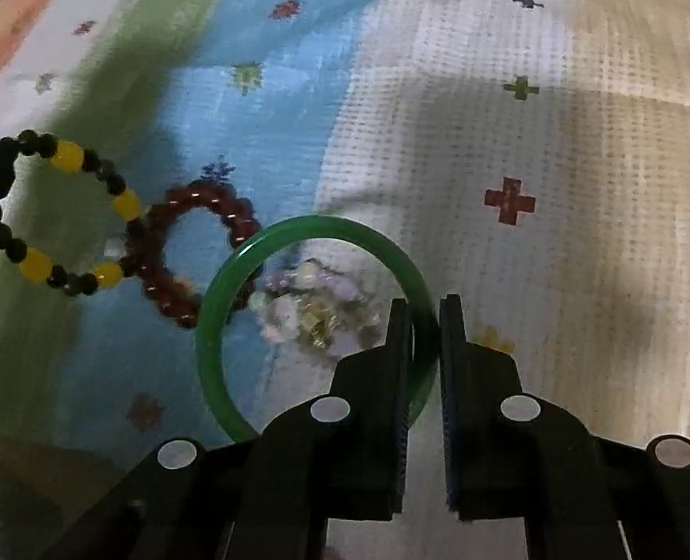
range to pixel (242,346) (centimeters) = 21
camera-to-pixel (646,253) distance (centimeters) = 17
Distance (pixel (213,21), pixel (646,253)) (centimeters) = 28
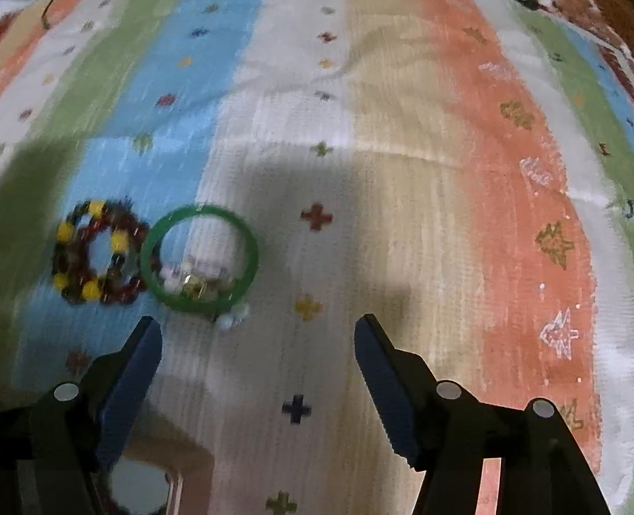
range to pixel (233,154) (centimeters) = 24
camera-to-pixel (157,290) distance (centimeters) = 19
Distance (pixel (544,132), pixel (42,252)) (centimeters) = 46
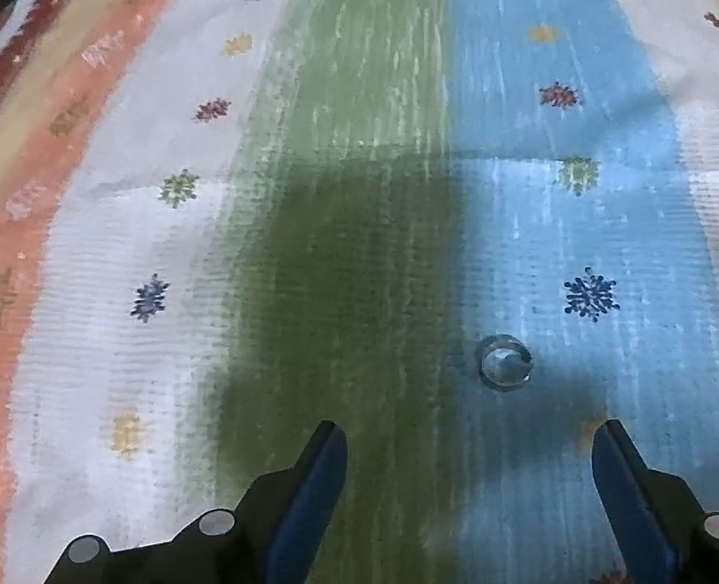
range to pixel (431,209) (centimeters) = 20
camera-to-pixel (509,197) distance (centimeters) = 20
Distance (pixel (164,344), pixel (272,14)) (centimeters) = 23
